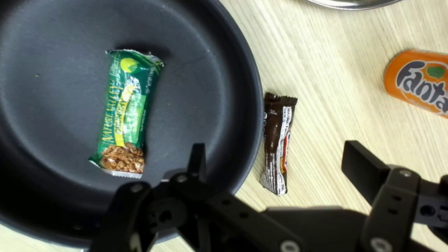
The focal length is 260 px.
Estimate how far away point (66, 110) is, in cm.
26.2
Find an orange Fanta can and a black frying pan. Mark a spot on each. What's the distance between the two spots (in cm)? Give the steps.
Orange Fanta can: pixel (415, 75), depth ≈ 24.9 cm
Black frying pan: pixel (60, 32), depth ≈ 23.5 cm
Offset in the image plane ≈ 34.0 cm
Depth offset = 24.9 - 23.5 = 1.4 cm
Straight-line distance = √(offset in the image plane² + depth offset²) = √(34.0² + 1.4²) = 34.0 cm
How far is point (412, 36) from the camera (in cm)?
27.9
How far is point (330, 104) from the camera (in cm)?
29.9
